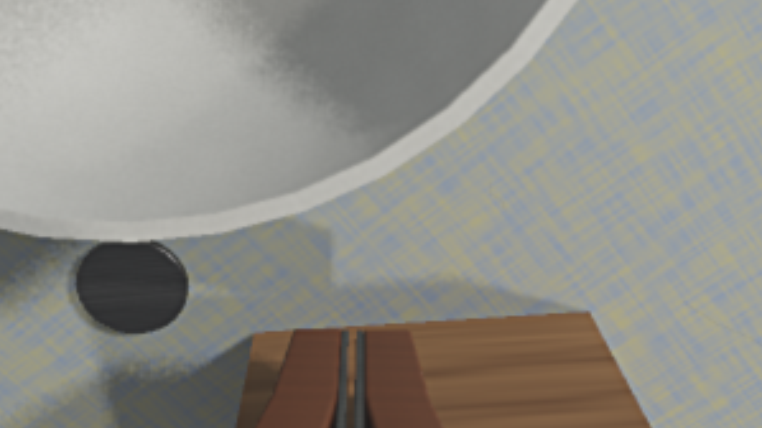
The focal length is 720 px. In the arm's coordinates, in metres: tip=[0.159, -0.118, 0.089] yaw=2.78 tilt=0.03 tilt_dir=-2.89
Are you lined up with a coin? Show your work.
Coin: pixel (133, 286)
Going straight down, the gripper lands at: (351, 276)
Error right in the image: about -0.046 m
Error up in the image: about -0.002 m
Image right, in the arm's axes = (cos(yaw), sin(yaw)) = (cos(2.78), sin(2.78)) = (-0.935, 0.354)
Image up, in the arm's axes = (-sin(yaw), cos(yaw)) = (-0.354, -0.935)
Move = error right * image right + error up * image up = -0.046 * (-0.935, 0.354) + (-0.002) * (-0.354, -0.935) = (0.044, -0.014) m
Goal = tip + move = (0.159, -0.118) + (0.044, -0.014) = (0.203, -0.132) m
Length of the move = sqrt(0.044^2 + (-0.014)^2) = 0.046 m
Lined up (within 0.02 m)? 0.046 >= 0.02, so no
